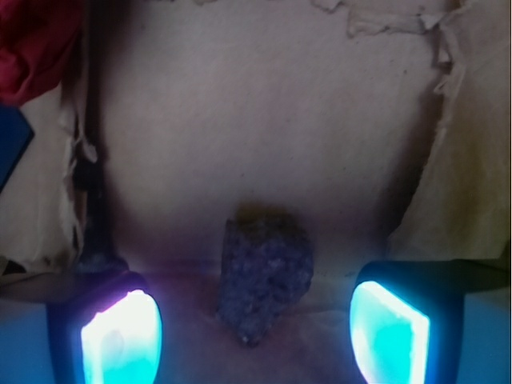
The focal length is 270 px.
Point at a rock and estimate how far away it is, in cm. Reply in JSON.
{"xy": [267, 251], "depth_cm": 7.9}
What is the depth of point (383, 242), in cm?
9.9
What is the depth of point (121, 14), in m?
0.075
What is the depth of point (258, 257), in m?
0.079
